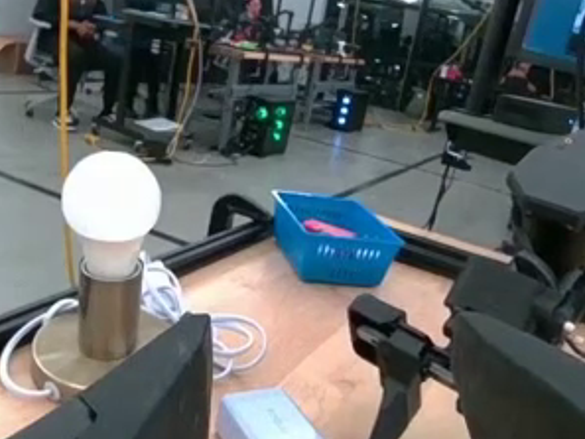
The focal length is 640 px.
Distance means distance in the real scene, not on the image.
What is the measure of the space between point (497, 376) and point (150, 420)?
0.048 m

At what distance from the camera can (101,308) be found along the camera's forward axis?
0.402m

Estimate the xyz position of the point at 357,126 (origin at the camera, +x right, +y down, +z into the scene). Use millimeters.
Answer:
(537, -777, 5396)

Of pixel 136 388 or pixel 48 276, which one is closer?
pixel 136 388

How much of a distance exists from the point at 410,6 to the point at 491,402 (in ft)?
18.005

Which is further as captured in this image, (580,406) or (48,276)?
(48,276)

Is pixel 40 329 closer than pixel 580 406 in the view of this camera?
No

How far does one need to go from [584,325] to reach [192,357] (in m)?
0.710

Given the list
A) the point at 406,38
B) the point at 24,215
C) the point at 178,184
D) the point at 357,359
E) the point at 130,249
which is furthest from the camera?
the point at 406,38

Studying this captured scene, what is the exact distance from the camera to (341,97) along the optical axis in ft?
17.240

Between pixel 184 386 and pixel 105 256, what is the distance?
319 mm

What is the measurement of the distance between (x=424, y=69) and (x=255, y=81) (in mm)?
1562

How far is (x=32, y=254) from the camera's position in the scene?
242.3 centimetres

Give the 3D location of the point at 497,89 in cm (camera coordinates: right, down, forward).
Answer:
(38.6, -24.6, 122.0)

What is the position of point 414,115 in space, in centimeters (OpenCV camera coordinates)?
(103.0, -88.7, 547.2)

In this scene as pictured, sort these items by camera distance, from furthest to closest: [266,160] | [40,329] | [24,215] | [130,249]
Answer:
[266,160], [24,215], [40,329], [130,249]

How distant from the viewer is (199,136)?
4365mm

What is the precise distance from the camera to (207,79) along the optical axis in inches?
171.33

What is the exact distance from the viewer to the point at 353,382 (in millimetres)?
492

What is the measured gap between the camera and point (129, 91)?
3.989 m

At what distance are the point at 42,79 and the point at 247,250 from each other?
17.656ft

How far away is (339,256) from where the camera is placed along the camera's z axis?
65.5cm

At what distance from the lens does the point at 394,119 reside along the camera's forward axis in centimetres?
556.5
